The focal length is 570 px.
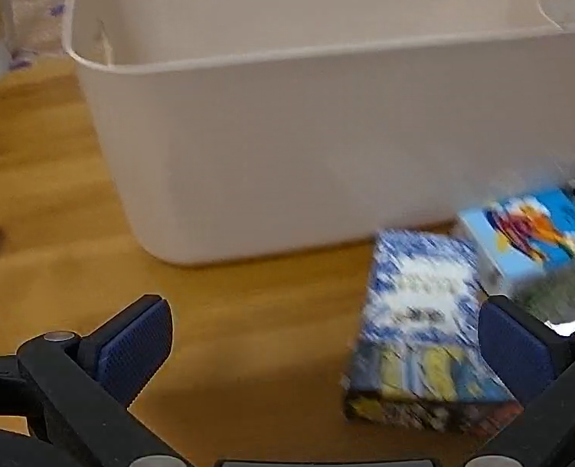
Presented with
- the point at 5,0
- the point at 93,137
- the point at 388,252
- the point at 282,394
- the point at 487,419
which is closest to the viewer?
the point at 487,419

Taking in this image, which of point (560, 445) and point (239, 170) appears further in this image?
point (239, 170)

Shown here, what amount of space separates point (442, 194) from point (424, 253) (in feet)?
0.106

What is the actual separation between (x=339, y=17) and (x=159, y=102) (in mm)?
243

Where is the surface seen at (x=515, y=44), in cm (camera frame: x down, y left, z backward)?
(-7.4, -9.0, -20.3)

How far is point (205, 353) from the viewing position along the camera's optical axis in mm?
248

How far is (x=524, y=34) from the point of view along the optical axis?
201 millimetres

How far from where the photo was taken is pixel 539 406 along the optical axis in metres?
0.076

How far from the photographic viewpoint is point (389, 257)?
10.01 inches

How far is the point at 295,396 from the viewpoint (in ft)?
0.760

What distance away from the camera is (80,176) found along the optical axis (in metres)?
0.335

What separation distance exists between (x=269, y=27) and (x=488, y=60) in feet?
0.718

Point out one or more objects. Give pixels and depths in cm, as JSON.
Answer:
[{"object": "blue patterned box", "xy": [424, 333], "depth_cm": 22.4}, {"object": "beige plastic bin", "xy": [359, 96], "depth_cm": 20.8}]

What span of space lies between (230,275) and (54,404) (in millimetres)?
200

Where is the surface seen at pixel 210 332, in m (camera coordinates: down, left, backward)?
(0.045, 0.035, -0.256)

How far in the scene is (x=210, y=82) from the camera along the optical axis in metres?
0.191

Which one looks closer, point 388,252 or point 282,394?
point 282,394

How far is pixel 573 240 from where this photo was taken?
0.254 metres
